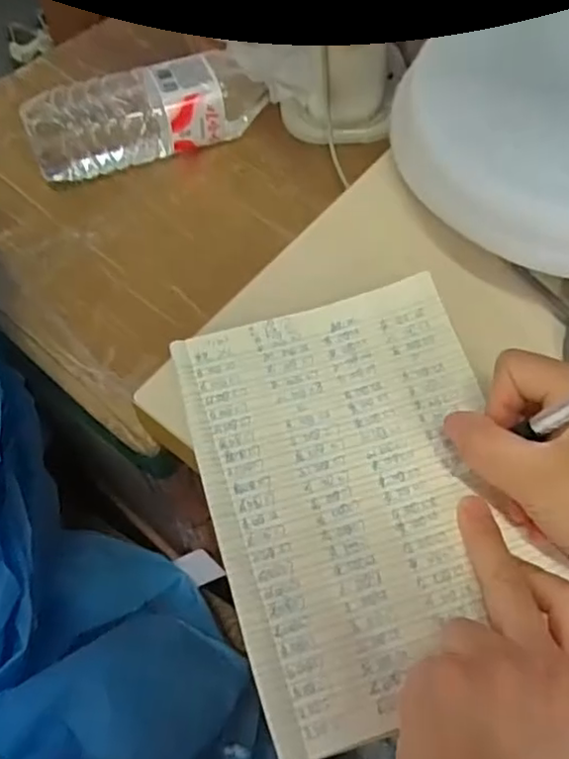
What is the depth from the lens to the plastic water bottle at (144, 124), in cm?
52.1
